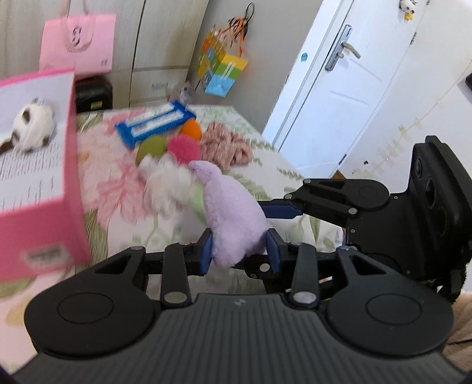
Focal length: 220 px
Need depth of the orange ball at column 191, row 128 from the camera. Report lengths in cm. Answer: 34.7 centimetres
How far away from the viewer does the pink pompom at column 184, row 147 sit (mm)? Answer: 307 millimetres
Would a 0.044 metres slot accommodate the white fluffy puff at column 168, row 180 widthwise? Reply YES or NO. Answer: NO
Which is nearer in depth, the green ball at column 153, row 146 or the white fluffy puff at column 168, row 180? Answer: The white fluffy puff
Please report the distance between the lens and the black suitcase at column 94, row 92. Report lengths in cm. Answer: 66.0 centimetres
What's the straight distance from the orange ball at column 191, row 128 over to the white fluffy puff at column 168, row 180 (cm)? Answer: 12.7 centimetres
